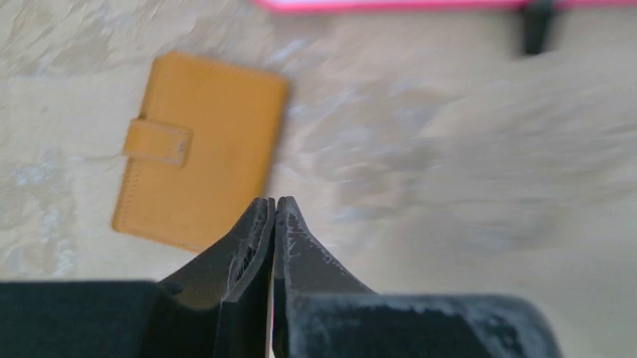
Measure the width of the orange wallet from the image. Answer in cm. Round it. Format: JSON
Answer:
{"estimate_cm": 8}
